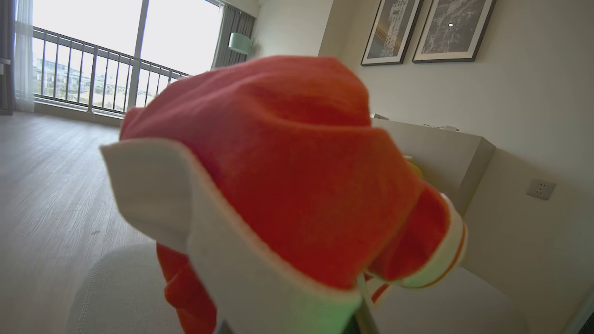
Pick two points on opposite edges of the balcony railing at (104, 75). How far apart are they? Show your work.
Physical span ~ 77.8 cm
Edges: (94, 108), (112, 50)
Apparent span = sqrt((112 - 94)**2 + (108 - 50)**2) = 61 px
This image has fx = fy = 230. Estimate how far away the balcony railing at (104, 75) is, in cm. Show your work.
Depth = focal length * physical span / apparent span = 230 * 77.8 / 61 = 293.3 cm
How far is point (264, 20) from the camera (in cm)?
322.0
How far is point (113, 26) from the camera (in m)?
2.780
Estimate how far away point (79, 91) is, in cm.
275.6
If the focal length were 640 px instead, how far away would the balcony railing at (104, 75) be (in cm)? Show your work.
Depth = focal length * physical span / apparent span = 640 * 77.8 / 61 = 816.3 cm
